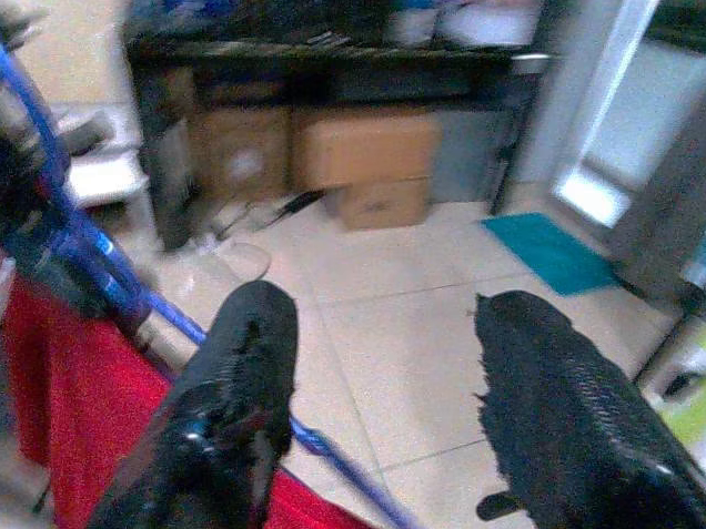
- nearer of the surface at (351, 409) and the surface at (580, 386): the surface at (580, 386)
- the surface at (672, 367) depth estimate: 79.1 cm
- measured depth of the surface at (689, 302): 71.2 cm
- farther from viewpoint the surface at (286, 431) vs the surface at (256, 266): the surface at (256, 266)
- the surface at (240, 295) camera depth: 9.0 cm
